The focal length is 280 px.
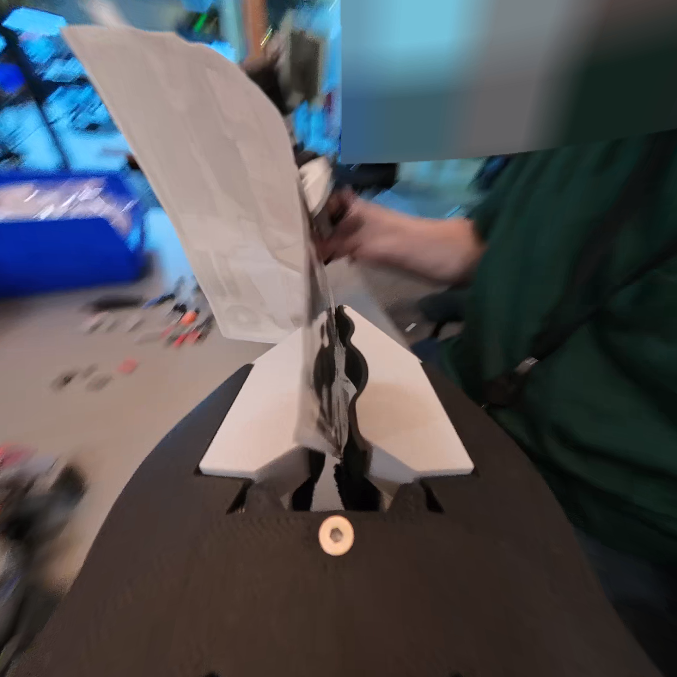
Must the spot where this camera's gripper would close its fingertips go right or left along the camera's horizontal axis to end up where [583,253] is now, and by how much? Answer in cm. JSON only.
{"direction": "right", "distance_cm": 21.2}

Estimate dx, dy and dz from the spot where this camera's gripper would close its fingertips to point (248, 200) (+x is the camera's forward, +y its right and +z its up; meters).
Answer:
(-0.062, -0.028, 0.028)

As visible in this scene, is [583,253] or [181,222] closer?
[181,222]

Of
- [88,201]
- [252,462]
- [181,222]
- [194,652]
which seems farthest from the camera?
[88,201]

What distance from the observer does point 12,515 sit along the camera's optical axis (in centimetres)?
17.9

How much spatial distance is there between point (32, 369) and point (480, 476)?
16.16 inches

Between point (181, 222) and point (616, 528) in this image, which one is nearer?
point (181, 222)

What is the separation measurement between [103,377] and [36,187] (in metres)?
0.377

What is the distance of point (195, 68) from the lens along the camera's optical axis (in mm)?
64

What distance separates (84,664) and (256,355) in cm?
30.1

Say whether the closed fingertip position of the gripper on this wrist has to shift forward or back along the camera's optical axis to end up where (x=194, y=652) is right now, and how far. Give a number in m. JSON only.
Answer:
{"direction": "back", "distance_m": 0.114}

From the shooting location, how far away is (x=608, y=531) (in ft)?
0.848

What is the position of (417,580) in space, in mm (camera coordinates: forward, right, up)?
(44, 12, -38)

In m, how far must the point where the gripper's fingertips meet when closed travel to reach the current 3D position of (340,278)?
0.339

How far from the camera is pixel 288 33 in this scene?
1.326m

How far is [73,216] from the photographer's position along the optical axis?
329 millimetres

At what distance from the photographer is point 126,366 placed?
301 mm

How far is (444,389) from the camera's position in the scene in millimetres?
85

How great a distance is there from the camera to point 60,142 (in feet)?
3.866

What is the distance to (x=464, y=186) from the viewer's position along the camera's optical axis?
3.735 metres

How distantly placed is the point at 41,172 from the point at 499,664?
2.261 feet

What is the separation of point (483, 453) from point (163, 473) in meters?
0.073

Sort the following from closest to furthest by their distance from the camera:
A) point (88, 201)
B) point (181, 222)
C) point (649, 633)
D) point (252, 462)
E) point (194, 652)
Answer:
point (194, 652), point (252, 462), point (181, 222), point (649, 633), point (88, 201)

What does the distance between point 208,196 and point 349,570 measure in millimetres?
103

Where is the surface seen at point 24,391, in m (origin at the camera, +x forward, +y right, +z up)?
(0.270, -0.298, -0.050)

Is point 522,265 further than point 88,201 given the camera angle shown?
No

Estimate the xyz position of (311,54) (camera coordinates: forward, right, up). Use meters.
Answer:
(1.396, -0.133, 1.397)
